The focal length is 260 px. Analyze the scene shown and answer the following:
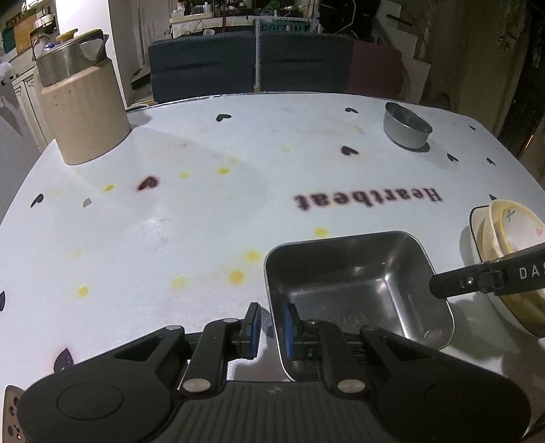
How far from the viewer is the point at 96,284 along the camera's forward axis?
21.3 cm

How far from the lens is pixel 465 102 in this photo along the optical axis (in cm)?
196.7

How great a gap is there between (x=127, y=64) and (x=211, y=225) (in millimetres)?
2037

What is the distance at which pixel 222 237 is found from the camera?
0.846 feet

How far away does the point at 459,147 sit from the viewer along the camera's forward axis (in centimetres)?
44.4

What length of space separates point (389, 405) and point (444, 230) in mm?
305

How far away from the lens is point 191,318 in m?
0.200

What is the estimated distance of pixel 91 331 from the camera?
0.594 ft

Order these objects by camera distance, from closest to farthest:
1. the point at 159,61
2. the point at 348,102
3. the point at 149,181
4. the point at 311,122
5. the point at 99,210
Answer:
the point at 99,210 → the point at 149,181 → the point at 311,122 → the point at 348,102 → the point at 159,61

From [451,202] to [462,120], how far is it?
1.552 feet

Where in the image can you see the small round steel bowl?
[406,125]

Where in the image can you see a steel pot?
(65, 59)

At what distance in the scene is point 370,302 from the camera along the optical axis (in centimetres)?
20.7

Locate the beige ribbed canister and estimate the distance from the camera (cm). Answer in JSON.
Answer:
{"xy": [87, 115], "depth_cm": 30.2}

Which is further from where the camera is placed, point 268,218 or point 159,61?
point 159,61

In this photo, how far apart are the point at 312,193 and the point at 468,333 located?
23.5cm

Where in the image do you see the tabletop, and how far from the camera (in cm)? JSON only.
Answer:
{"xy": [204, 210], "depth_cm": 28.1}

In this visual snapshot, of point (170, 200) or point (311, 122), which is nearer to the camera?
point (170, 200)

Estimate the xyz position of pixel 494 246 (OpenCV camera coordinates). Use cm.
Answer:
(21.7, 1.8, 18.7)

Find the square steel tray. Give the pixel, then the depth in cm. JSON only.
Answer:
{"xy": [355, 287], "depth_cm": 21.8}

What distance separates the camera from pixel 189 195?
0.974ft

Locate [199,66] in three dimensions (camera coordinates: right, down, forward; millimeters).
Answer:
(-242, -530, 753)
